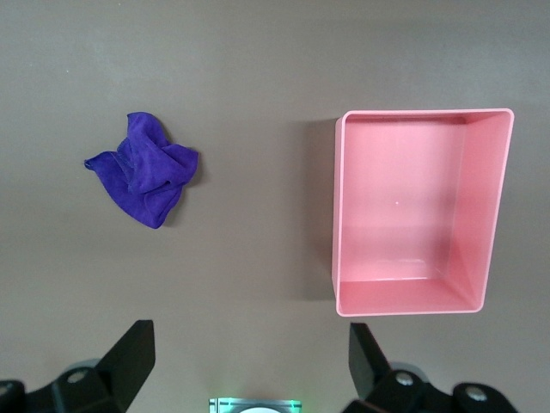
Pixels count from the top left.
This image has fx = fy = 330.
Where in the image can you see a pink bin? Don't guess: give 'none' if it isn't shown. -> <337, 215>
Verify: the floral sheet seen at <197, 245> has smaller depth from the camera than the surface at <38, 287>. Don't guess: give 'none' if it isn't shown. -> none
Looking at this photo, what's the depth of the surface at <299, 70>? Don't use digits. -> twenty-one inches
